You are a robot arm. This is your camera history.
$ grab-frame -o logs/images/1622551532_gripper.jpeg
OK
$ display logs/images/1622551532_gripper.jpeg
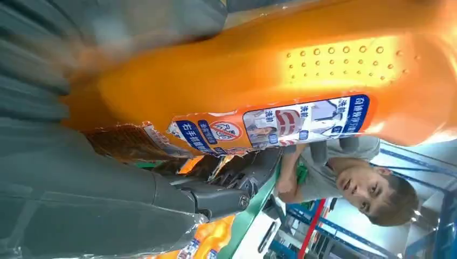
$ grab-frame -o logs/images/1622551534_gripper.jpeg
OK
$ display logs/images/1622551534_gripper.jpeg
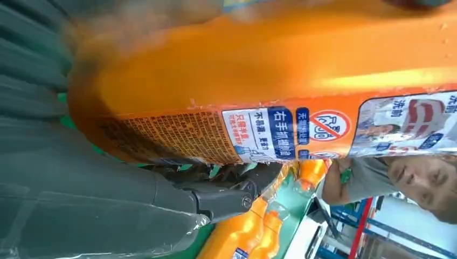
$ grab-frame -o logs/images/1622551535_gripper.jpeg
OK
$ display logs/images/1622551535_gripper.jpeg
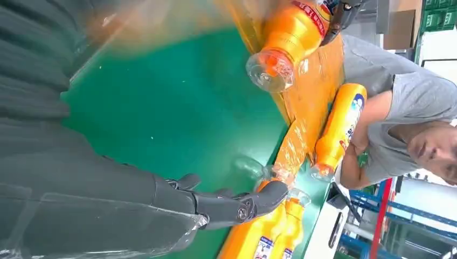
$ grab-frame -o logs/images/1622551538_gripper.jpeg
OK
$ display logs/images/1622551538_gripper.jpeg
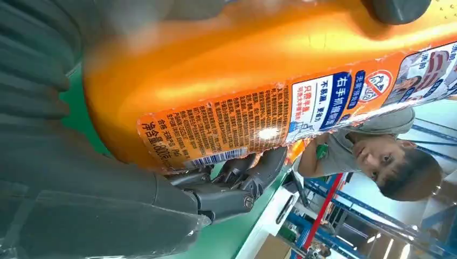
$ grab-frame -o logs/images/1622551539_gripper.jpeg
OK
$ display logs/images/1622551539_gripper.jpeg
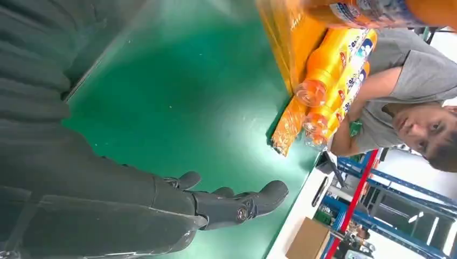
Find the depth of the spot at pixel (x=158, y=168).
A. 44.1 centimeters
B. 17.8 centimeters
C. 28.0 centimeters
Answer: C
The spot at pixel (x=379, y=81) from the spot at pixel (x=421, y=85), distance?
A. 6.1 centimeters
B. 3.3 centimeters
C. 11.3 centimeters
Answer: C
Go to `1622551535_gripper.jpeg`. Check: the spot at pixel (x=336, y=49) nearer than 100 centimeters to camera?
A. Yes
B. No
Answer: A
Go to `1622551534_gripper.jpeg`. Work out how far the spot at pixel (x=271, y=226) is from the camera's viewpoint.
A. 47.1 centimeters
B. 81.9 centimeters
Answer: A
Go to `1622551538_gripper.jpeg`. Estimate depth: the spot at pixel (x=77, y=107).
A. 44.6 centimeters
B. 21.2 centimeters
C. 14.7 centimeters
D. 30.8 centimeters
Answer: B
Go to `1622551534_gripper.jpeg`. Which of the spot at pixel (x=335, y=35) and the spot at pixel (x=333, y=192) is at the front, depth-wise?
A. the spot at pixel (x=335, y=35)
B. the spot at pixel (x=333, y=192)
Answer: A
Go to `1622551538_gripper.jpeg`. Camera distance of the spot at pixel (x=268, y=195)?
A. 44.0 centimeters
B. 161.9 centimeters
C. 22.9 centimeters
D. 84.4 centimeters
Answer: D
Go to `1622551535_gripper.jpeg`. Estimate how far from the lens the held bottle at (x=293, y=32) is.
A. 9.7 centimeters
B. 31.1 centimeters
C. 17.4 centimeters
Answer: B
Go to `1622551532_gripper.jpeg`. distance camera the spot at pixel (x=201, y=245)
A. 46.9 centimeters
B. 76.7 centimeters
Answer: A
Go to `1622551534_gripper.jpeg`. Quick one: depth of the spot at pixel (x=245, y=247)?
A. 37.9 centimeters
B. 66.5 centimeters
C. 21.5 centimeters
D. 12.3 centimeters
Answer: A
